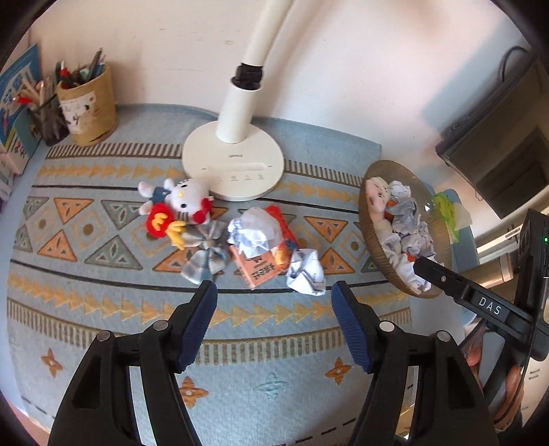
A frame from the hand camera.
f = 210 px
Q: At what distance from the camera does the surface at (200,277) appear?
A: 225 millimetres
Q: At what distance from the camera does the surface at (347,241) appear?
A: 332 millimetres
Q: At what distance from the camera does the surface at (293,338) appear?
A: 242 millimetres
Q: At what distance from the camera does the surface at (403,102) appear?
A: 300 millimetres
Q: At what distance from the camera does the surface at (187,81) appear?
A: 262 millimetres
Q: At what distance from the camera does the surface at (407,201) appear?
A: 307 millimetres
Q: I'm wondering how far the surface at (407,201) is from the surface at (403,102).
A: 205 millimetres
